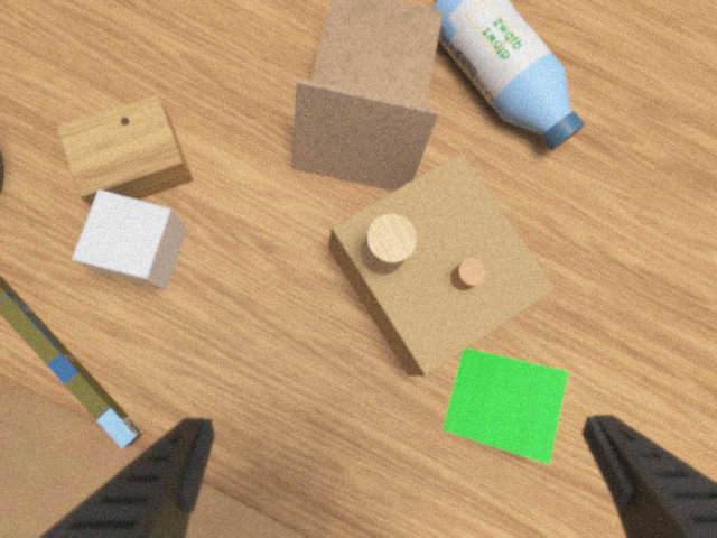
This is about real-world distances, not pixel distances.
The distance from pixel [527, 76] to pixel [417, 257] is 160 millimeters.
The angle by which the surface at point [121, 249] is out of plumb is 90 degrees.
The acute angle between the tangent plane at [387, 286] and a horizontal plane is 0 degrees.
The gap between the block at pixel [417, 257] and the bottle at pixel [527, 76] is 64 millimeters.
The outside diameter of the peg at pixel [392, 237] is 28 millimeters.
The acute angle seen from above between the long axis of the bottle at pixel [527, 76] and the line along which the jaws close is 54 degrees.
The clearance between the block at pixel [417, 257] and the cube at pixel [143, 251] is 104 millimeters.
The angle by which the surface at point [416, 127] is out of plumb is 17 degrees.
